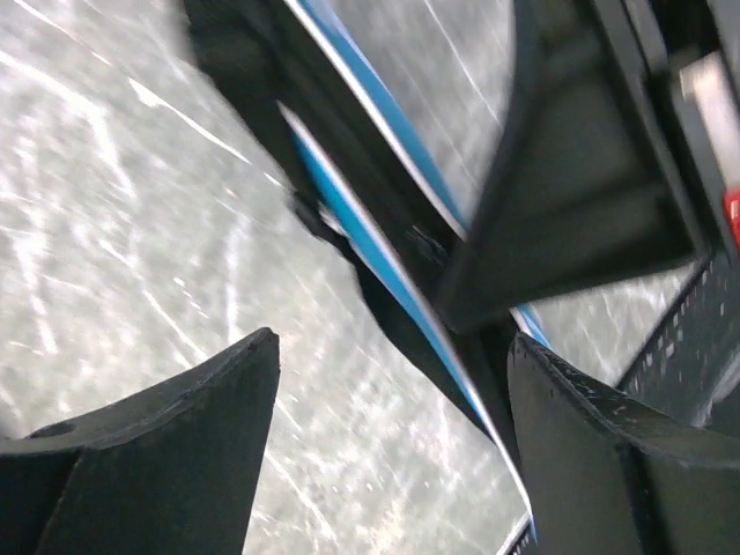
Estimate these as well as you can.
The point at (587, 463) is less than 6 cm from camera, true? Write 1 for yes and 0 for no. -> 0
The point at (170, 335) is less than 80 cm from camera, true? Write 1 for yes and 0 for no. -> 1
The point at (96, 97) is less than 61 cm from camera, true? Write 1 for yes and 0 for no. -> 1
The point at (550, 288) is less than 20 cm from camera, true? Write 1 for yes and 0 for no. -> 1
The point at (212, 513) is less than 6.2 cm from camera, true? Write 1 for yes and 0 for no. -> 0
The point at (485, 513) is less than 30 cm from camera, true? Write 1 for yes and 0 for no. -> 0
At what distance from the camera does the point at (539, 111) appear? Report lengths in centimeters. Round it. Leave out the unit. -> 12
